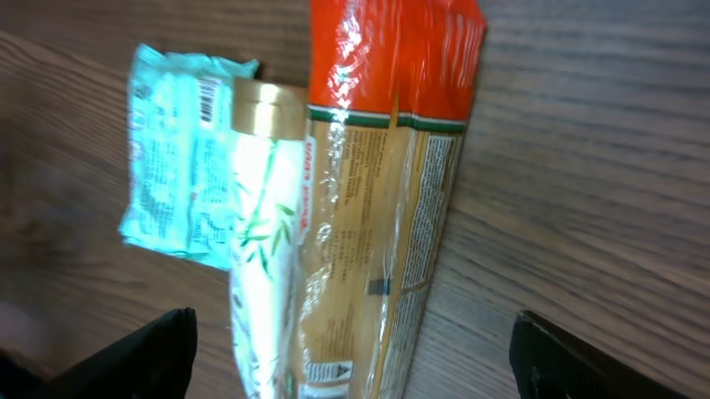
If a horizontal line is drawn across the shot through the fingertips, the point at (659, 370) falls below it.
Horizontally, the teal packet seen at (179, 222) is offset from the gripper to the left.
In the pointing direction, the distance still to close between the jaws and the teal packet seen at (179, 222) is 0.125 metres.
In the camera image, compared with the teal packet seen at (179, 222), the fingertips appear lower.
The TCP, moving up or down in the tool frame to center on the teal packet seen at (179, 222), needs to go 0.036 metres down.
